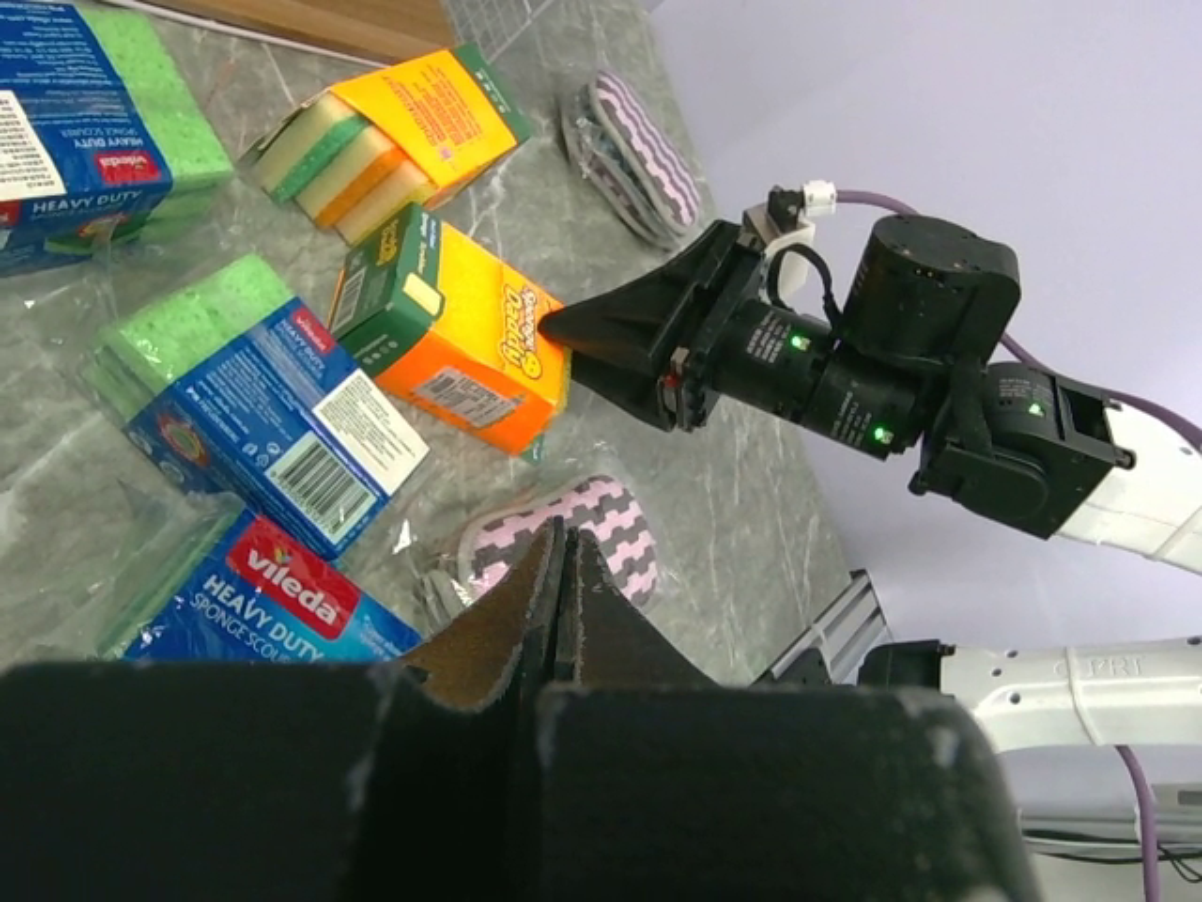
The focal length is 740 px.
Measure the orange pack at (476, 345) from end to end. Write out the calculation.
Real size ≈ 14.4 cm
Edges: (346, 261), (562, 402)
Size in the image = sqrt((562 - 346)^2 + (402 - 261)^2) = 258 px
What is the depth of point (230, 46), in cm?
40.0
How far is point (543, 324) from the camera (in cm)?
42.5
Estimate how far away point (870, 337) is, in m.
0.353
